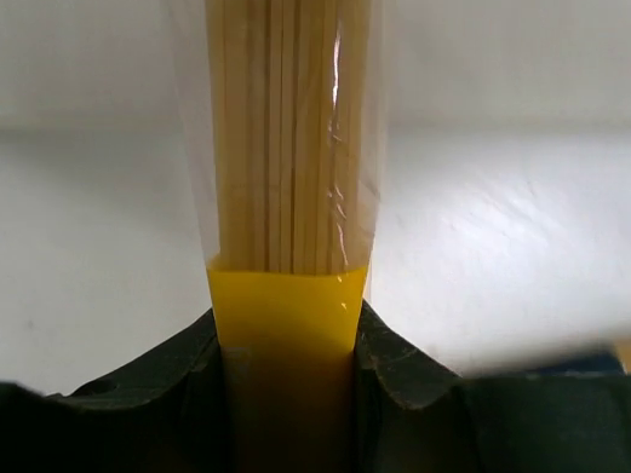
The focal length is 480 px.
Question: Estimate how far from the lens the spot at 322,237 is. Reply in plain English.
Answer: The camera sees the spot at 322,237 at a depth of 0.09 metres.

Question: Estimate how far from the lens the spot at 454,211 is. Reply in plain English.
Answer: The camera sees the spot at 454,211 at a depth of 0.27 metres.

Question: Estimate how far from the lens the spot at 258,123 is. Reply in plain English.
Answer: The camera sees the spot at 258,123 at a depth of 0.08 metres.

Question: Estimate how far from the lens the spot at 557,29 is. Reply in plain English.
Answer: The camera sees the spot at 557,29 at a depth of 0.27 metres.

